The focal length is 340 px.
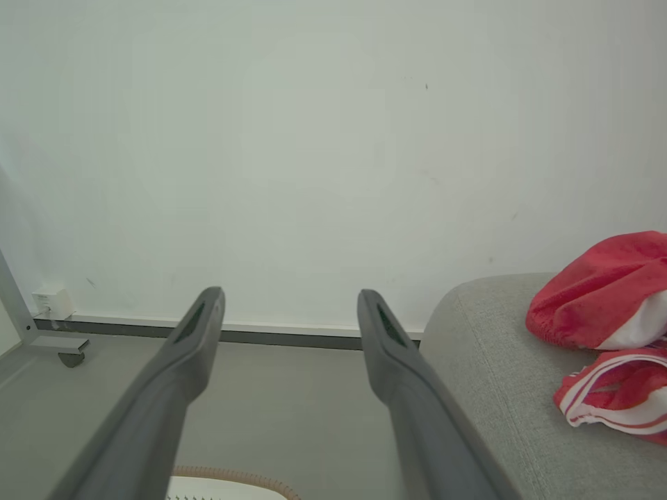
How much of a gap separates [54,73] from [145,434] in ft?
3.09

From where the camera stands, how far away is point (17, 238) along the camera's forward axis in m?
0.85

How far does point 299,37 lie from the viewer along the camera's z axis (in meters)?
0.62

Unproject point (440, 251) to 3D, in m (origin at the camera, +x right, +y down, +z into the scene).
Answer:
(0.221, 0.004, 0.750)

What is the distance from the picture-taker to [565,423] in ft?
0.88

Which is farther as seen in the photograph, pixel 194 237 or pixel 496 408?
pixel 194 237

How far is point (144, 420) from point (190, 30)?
0.76 metres

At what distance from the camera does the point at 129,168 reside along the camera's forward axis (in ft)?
2.44

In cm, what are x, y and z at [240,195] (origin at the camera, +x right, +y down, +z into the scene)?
(-20.8, -12.1, 74.6)

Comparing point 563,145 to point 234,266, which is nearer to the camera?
point 563,145

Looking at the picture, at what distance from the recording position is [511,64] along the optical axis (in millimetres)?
611

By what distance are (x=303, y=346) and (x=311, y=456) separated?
0.31 m

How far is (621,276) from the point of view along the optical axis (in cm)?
28.6

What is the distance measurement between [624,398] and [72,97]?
3.291ft

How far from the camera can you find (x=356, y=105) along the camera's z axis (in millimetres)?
657

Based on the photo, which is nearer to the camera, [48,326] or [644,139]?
[644,139]

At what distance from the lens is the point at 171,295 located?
2.856 feet
